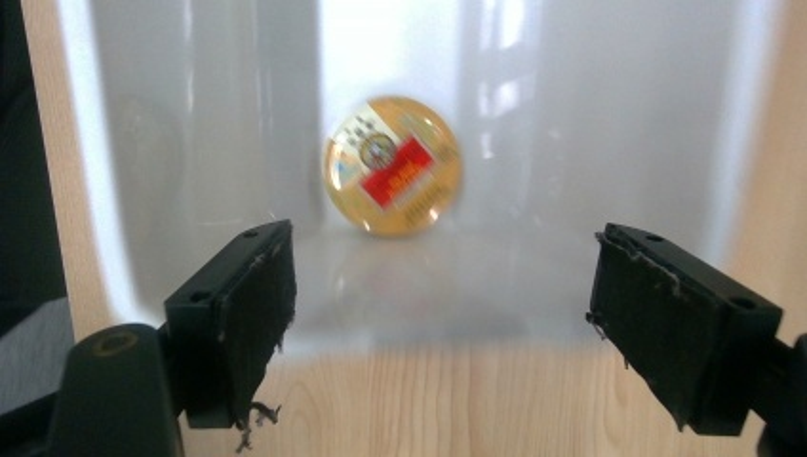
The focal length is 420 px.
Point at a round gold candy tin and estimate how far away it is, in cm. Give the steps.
Position in the image: (393, 166)
Opposite edges: (345, 216), (441, 120)
Span in the image = sqrt((441 - 345)**2 + (216 - 120)**2) = 136 px
Actual span ~ 6.8 cm
Distance = focal length * actual span / span in the image = 420 * 6.8 / 136 = 21.0 cm
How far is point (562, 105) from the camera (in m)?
0.236
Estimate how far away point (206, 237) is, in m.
0.232
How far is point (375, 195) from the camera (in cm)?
20.9
